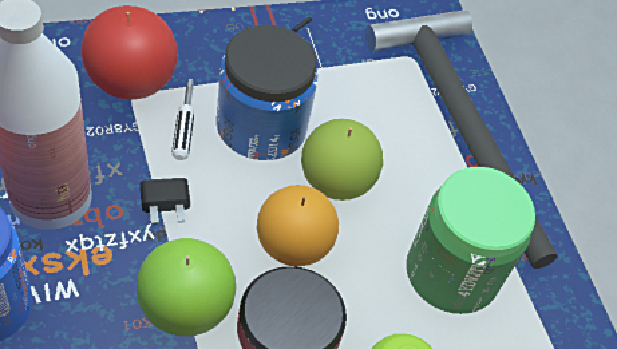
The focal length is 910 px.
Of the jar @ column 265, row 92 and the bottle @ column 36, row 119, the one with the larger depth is the jar.
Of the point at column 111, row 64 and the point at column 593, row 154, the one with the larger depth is the point at column 593, row 154.
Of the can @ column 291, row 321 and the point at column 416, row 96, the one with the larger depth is the point at column 416, row 96.
